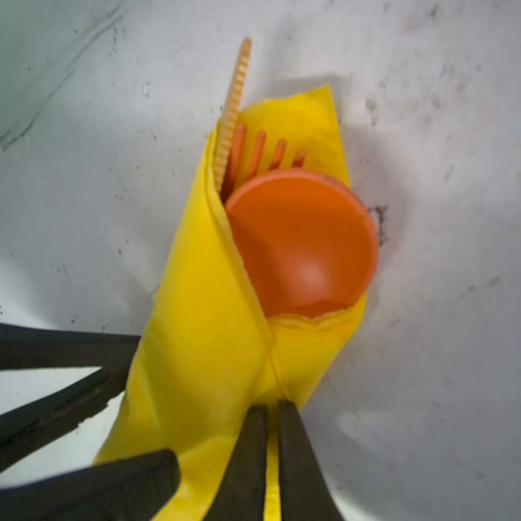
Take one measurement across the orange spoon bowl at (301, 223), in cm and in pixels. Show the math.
Actual size ~ 3.7 cm
Edge pixels: (281, 170), (332, 311)
Size in pixels = sqrt((332 - 281)**2 + (311 - 170)**2) = 150 px
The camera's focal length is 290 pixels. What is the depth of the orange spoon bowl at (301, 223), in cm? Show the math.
Distance from the camera = focal length * actual size / size in pixels = 290 * 3.7 / 150 = 7.2 cm
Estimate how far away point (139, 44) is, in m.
0.10
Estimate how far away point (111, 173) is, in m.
0.12
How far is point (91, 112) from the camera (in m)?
0.12
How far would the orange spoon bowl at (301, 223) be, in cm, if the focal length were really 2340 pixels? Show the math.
Distance from the camera = focal length * actual size / size in pixels = 2340 * 3.7 / 150 = 57.7 cm
